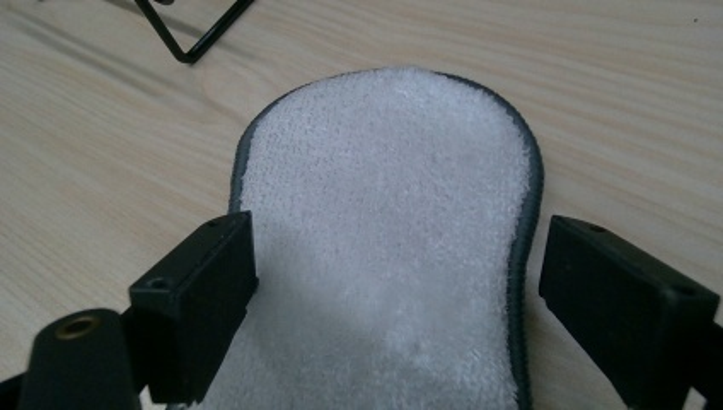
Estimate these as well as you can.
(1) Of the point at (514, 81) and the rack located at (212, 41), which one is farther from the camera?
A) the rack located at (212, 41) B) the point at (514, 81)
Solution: A
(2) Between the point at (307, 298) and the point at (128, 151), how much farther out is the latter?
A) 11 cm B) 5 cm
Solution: B
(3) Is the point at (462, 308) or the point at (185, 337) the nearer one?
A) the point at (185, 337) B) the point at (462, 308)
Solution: A
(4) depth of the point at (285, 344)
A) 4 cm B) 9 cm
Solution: B
